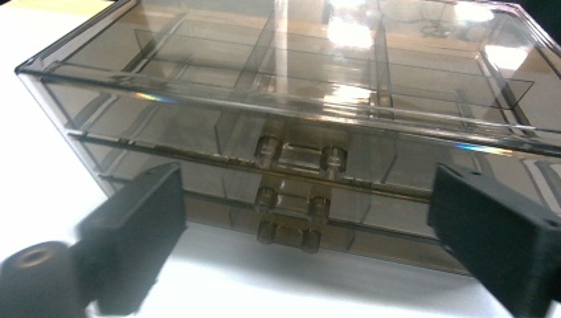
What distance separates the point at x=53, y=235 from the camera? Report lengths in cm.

17.5

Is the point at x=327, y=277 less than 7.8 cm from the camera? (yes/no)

No.

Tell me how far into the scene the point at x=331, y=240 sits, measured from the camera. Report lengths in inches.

6.5

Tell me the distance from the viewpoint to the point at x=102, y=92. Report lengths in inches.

4.4

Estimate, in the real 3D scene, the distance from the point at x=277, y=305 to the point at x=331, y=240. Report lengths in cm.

4.6

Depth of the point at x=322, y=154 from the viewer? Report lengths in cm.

11.1

